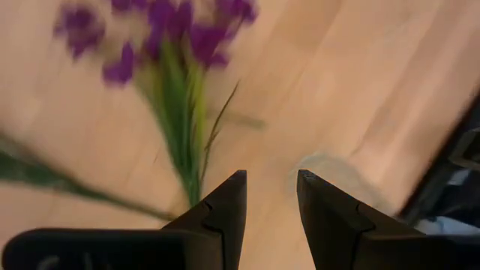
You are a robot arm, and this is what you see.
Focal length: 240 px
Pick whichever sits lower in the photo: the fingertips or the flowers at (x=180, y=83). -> the fingertips
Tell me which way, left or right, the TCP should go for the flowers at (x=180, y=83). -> left
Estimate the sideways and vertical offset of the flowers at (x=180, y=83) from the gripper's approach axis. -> 6.8 cm left, 2.6 cm up
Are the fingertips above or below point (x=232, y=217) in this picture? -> above
